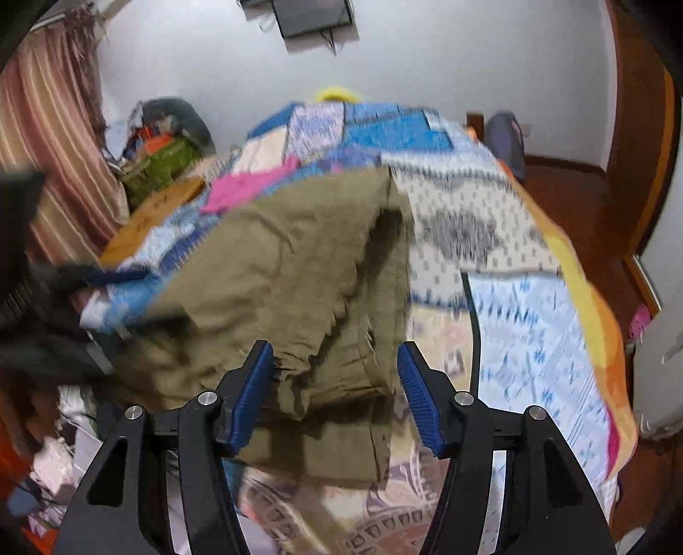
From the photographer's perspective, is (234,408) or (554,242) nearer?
(234,408)

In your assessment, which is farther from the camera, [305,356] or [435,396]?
[305,356]

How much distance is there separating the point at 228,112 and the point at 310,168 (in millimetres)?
1532

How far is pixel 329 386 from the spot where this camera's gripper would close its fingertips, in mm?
16

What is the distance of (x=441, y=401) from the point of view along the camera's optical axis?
0.237 ft

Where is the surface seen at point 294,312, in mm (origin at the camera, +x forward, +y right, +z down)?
(145, -22, 16)

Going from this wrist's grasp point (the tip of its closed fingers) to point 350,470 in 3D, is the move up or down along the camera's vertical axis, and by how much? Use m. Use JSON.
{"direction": "down", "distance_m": 0.058}

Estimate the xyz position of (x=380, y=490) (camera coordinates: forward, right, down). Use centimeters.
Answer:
(11.9, 2.8, 12.3)

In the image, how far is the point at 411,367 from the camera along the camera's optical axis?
93mm

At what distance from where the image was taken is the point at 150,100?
3.689 ft

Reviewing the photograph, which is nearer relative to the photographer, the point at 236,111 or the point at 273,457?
the point at 273,457

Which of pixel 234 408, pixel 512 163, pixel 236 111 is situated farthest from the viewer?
pixel 236 111

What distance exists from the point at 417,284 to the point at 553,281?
15.4 centimetres

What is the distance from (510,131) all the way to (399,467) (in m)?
1.673

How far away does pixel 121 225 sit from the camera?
1324 mm

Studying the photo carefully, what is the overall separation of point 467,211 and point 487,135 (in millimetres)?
1385

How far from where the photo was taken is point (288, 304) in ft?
0.493

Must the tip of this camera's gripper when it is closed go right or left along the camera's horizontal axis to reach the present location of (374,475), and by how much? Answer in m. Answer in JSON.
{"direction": "right", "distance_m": 0.019}

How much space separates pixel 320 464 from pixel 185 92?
6.808 feet

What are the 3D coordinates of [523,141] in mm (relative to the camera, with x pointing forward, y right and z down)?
(1131, 1163, -866)

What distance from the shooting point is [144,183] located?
1.317m

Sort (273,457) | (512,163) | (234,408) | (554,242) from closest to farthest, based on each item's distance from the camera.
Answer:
(234,408), (273,457), (554,242), (512,163)

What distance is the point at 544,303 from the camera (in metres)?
0.192

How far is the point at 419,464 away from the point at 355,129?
0.731 metres

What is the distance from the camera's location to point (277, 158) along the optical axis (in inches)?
25.99

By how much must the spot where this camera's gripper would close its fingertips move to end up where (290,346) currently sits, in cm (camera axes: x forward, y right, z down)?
(0.0, -2.3, -0.5)

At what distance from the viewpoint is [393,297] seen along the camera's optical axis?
18.8 centimetres
